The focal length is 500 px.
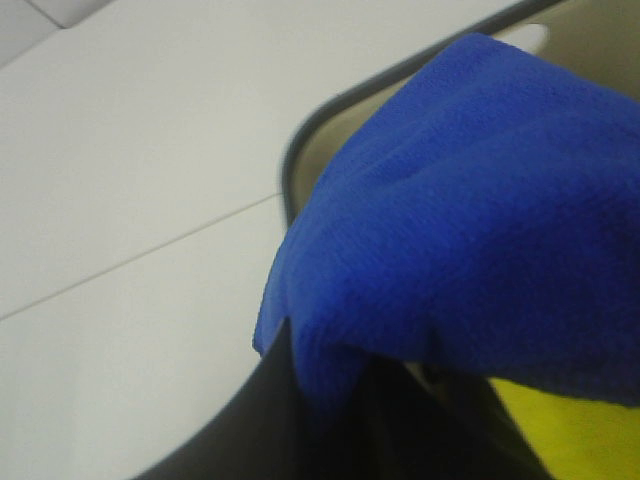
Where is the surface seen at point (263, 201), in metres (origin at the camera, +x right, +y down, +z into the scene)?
(-0.059, -0.022, 0.522)

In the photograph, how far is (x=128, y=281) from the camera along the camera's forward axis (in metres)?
0.565

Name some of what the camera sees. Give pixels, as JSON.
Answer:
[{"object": "folded blue towel", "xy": [470, 221]}]

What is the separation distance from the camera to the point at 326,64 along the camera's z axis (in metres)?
0.559

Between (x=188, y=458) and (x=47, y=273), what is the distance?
665 mm

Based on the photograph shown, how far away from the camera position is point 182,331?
50.6 cm

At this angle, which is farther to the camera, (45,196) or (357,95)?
(45,196)

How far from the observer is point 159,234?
0.576 m

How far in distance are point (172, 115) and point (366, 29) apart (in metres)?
0.271

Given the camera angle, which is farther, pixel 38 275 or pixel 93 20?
pixel 93 20

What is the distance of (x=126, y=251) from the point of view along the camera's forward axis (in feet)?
1.936

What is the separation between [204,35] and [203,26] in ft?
0.060

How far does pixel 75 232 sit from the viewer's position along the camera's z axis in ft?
2.122

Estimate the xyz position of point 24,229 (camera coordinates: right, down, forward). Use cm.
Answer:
(-41.1, 0.9, 70.2)

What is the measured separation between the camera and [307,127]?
313mm

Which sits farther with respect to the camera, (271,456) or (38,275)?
(38,275)

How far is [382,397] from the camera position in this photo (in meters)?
0.081

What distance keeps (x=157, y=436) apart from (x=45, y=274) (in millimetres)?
293
